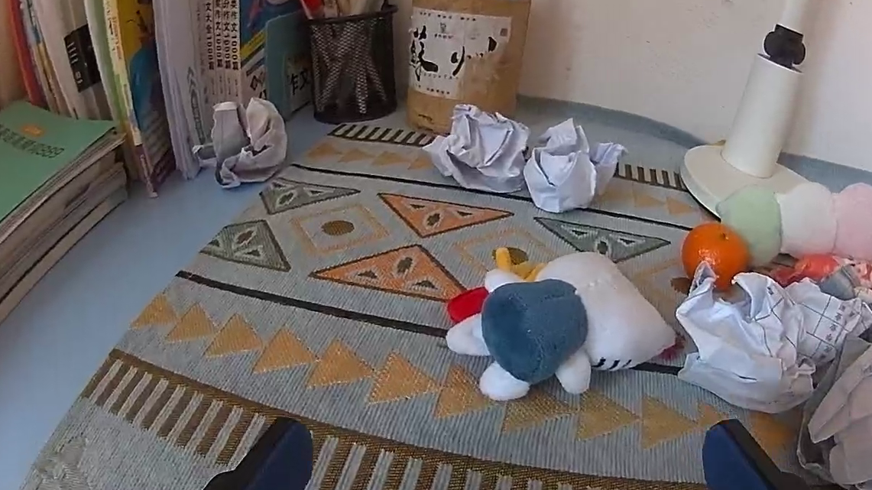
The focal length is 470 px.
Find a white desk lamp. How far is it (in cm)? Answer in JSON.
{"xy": [714, 170], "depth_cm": 34.7}
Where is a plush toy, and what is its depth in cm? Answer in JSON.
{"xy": [566, 322], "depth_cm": 16.7}
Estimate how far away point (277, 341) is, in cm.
18.9
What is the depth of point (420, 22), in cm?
31.6
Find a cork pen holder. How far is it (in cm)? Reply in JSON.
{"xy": [464, 40], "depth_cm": 31.3}
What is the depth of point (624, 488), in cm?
15.5
